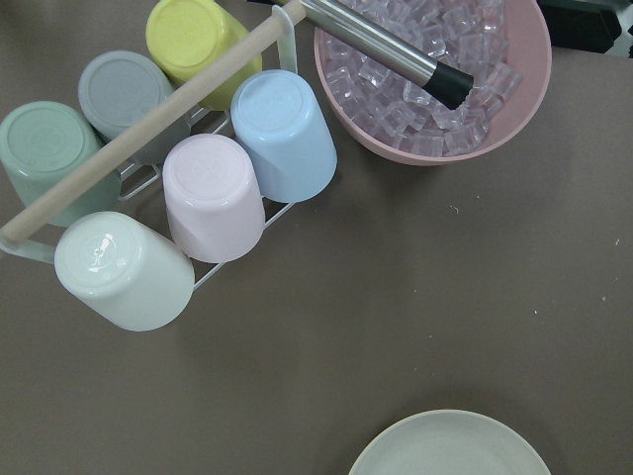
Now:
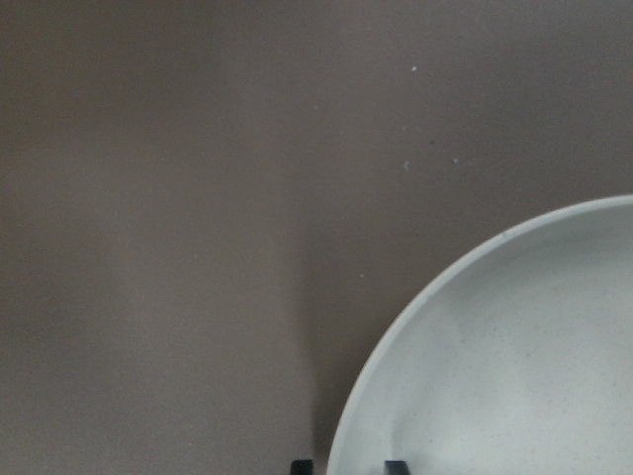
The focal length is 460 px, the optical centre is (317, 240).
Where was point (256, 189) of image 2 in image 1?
[359, 356]
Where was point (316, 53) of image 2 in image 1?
[398, 317]
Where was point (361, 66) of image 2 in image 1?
[412, 327]
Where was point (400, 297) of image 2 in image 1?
[395, 417]
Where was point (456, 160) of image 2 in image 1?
[433, 375]
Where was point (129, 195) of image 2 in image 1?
[314, 340]
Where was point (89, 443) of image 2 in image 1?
[262, 424]
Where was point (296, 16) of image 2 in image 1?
[396, 301]
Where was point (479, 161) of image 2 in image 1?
[441, 378]
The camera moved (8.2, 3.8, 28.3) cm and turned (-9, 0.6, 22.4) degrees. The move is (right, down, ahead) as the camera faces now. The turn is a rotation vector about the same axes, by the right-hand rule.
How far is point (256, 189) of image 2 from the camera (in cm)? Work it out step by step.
In image 1: (359, 356)
Lens distortion: small
Without the rotation = (359, 356) rotated by (9, -0.6, -22.4) degrees = (380, 260)
Disparity in x = 380 − 256 = 124 px
Pixels from centre = 380 − 317 = 63 px
Depth = (focal length × move right − pixels from centre × move ahead) ÷ disparity = (460 × 8.2 − 63 × 28.3) ÷ 124 = (3772 − 1782.9) ÷ 124 = 1989.1 ÷ 124 = 16.0 cm
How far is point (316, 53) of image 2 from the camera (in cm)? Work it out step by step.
In image 1: (398, 317)
Lens distortion: small
Without the rotation = (398, 317) rotated by (9, -0.6, -22.4) degrees = (402, 211)
Disparity in y = 211 − 53 = 158 px
Pixels from centre = 211 − 240 = -29 px
Depth = (focal length × move down − pixels from centre × move ahead) ÷ disparity = (460 × 3.8 − (-29) × 28.3) ÷ 158 = (1748 − (-820.7)) ÷ 158 = 2568.7 ÷ 158 = 16.3 cm
